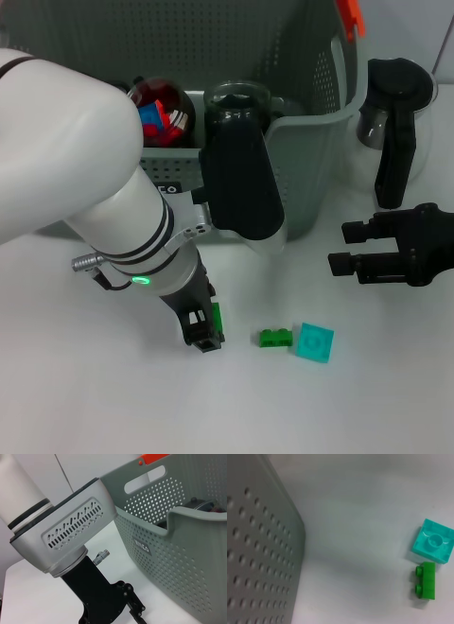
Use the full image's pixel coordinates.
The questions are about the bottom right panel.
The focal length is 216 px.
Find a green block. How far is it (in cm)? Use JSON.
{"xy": [425, 580], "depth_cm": 18.4}
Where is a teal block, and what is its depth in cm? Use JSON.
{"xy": [433, 541], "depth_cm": 19.9}
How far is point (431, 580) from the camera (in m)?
0.183
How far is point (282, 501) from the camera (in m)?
0.147
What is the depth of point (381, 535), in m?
0.215
